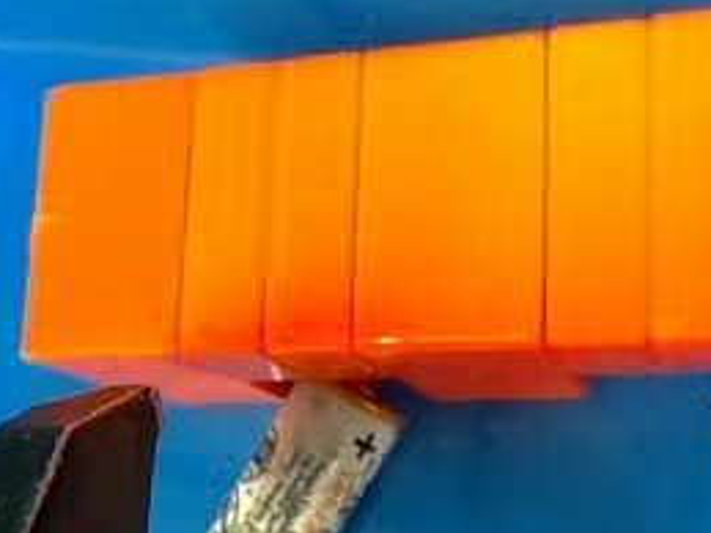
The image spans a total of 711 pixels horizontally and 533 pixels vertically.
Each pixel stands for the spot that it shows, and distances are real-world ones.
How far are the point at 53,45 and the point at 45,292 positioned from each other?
56mm

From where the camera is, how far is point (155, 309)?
4.64 inches

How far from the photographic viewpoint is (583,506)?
0.124 metres

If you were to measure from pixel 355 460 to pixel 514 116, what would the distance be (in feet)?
0.146

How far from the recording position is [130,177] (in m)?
0.123

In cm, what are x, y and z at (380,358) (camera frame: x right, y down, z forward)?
(0.3, 1.0, 11.3)

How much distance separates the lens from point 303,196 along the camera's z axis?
11.6 cm

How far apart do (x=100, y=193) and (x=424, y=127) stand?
37mm

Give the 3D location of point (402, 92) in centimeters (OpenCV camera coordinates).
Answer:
(0.5, -1.8, 11.6)

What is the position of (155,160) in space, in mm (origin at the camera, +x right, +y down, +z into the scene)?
(-22, -11, 123)

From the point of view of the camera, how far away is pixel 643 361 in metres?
0.106

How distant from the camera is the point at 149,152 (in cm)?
12.3

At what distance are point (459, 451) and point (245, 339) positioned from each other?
33 mm

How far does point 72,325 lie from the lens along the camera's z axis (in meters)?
0.120

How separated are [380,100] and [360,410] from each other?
0.036 m

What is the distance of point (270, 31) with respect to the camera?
5.75 inches

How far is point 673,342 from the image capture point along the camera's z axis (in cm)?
9.9
